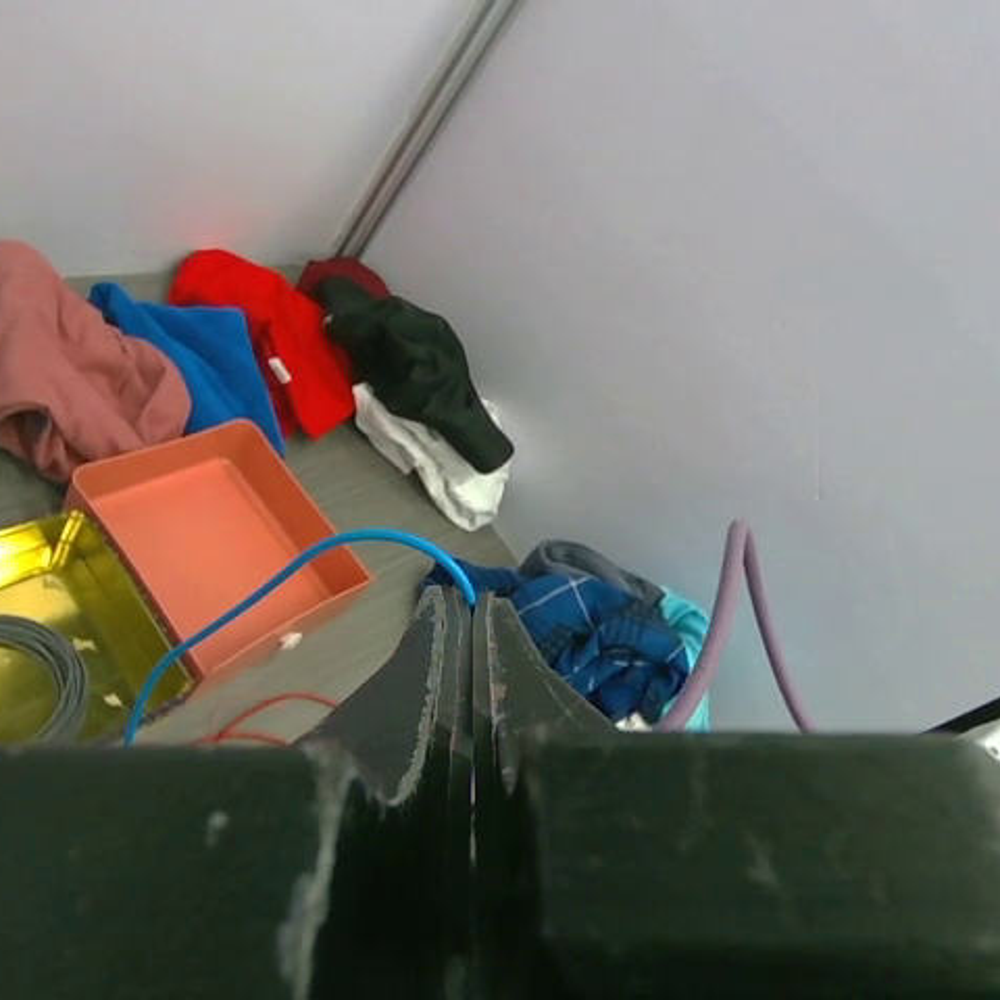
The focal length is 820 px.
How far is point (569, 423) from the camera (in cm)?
93.3
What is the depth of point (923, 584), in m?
0.750
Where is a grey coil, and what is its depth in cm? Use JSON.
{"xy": [30, 636], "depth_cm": 58.7}
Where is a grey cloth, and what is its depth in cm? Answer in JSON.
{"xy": [557, 557], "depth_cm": 80.6}
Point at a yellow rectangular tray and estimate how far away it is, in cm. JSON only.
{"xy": [53, 571], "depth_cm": 64.0}
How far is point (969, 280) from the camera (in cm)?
66.7
